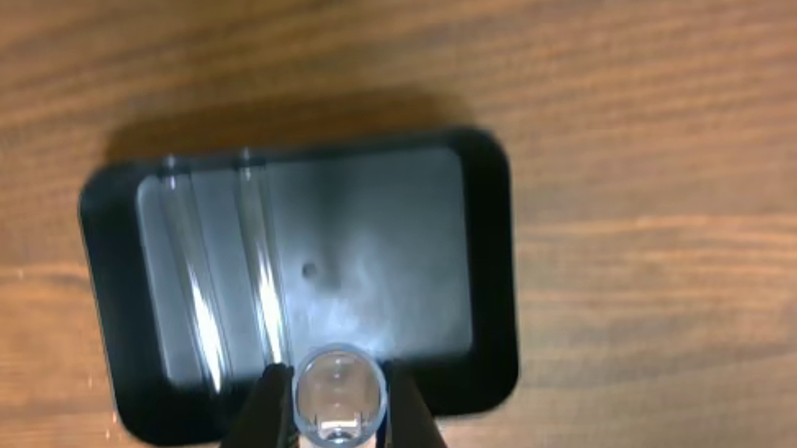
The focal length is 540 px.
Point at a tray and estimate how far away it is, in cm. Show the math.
Pixel: (492, 260)
Edges: (97, 309), (513, 266)
Apparent size = sqrt((513 - 97)^2 + (309 - 266)^2) = 418 px
True size ≈ 18.4 cm
Depth = focal length * true size / apparent size = 540 * 18.4 / 418 = 23.8 cm
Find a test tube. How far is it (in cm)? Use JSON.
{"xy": [340, 396], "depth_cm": 8.3}
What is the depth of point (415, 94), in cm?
26.3
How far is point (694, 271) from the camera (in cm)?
28.1
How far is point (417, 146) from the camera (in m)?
0.26
